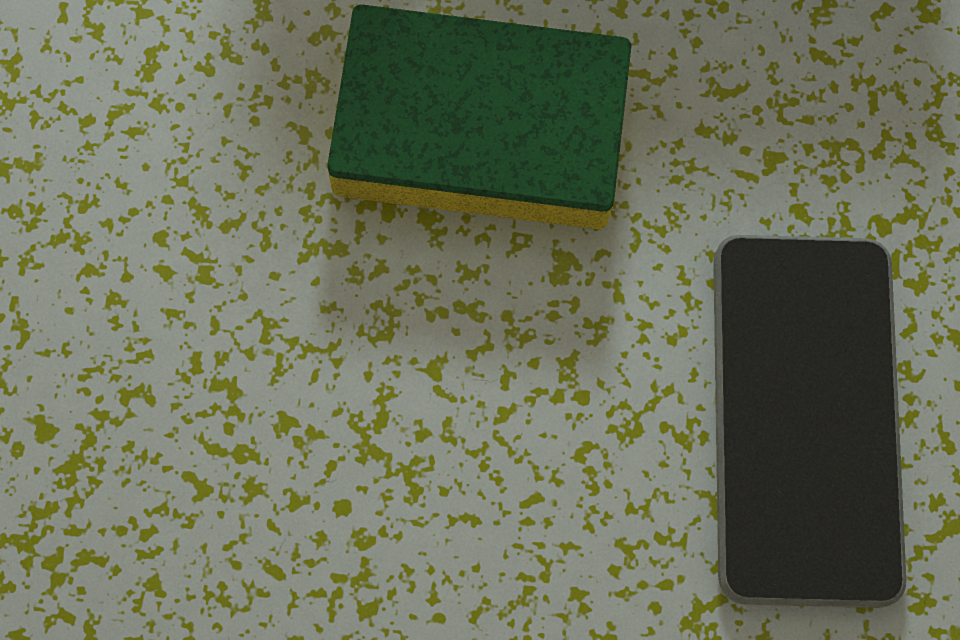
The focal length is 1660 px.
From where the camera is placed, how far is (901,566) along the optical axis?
0.63 metres

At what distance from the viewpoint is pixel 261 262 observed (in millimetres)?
668

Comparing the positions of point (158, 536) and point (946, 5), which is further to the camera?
point (946, 5)

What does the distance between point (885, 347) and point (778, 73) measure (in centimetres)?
12.6

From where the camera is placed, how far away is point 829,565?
2.071 ft

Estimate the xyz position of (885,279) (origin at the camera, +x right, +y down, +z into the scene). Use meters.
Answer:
(0.162, -0.016, 0.662)

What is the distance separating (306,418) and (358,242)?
0.07 metres

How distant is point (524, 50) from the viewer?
2.179 feet

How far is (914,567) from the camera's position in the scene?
0.64 m

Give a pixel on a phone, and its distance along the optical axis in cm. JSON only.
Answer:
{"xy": [807, 423], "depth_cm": 64.6}

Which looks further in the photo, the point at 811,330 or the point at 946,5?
the point at 946,5

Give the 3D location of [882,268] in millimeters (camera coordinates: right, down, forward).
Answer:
(161, -21, 664)

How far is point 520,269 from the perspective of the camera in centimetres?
66.9

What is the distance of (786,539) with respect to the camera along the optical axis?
634 mm

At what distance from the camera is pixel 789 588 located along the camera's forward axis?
0.63 meters

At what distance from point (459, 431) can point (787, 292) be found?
0.464ft

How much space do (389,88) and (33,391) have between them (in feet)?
0.60
